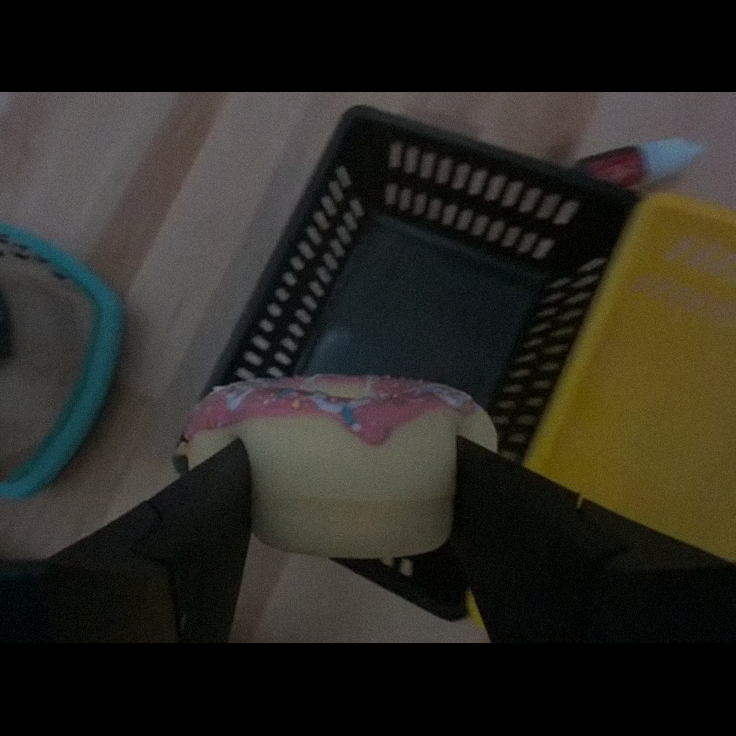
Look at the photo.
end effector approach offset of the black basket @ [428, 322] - 12.8 centimetres.
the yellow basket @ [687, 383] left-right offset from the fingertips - 15.0 centimetres right.
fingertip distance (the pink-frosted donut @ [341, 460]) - 2.1 centimetres.
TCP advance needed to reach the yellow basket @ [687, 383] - 9.7 centimetres.
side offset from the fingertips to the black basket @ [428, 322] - 4.6 centimetres right.
